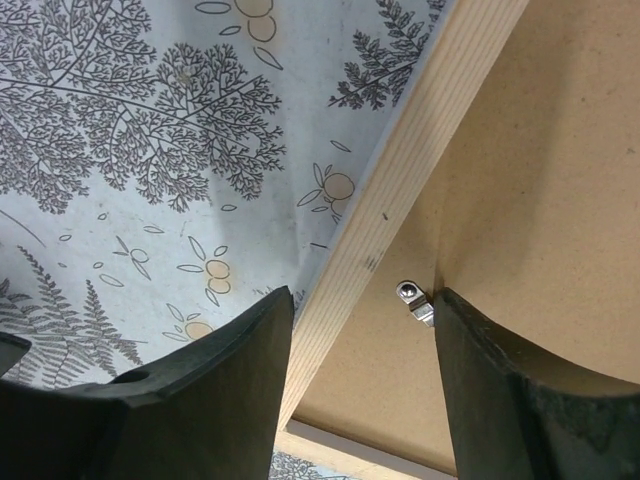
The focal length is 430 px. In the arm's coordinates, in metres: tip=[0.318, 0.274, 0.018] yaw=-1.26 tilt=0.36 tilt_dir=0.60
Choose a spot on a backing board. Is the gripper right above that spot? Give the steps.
Backing board: pixel (616, 179)
Spot straight below the gripper: (361, 298)
Offset right in the picture ~ 0.075 m
Offset up in the picture ~ 0.044 m
Picture right, in the arm's axes = (cos(yaw), sin(yaw)) = (cos(-1.26), sin(-1.26)) = (0.306, -0.952)
Picture up, in the arm's axes = (-sin(yaw), cos(yaw)) = (0.952, 0.306)
Move = offset right * picture right + offset up * picture up = 0.075 * (0.306, -0.952) + 0.044 * (0.952, 0.306) = (0.065, -0.058) m
Target = tip + move = (0.318, 0.274) + (0.065, -0.058) = (0.383, 0.216) m
Distance to move = sqrt(0.065**2 + (-0.058)**2) = 0.087 m
Lined up (within 0.02 m)? 0.087 >= 0.02, so no
